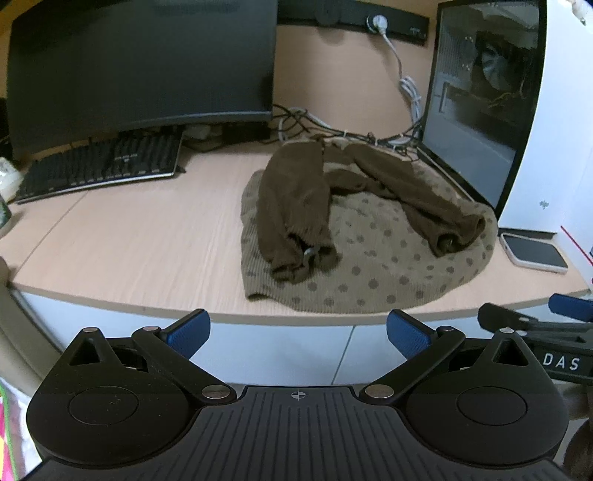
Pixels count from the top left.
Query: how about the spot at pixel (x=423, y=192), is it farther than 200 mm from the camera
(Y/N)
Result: Y.
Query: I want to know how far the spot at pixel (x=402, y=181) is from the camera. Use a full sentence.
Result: The spot at pixel (x=402, y=181) is at a depth of 396 mm.
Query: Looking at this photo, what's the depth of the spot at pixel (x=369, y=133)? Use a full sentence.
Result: From the viewpoint of this photo, the spot at pixel (x=369, y=133) is 626 mm away.
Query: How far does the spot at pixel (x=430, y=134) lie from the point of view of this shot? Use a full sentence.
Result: The scene depth at the spot at pixel (x=430, y=134) is 552 mm.
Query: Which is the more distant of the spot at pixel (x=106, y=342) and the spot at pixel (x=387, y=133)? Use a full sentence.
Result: Between the spot at pixel (x=106, y=342) and the spot at pixel (x=387, y=133), the object deeper in the scene is the spot at pixel (x=387, y=133).
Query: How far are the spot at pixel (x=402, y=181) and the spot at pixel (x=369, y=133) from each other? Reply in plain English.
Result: Straight-line distance, the spot at pixel (x=402, y=181) to the spot at pixel (x=369, y=133): 291 mm.
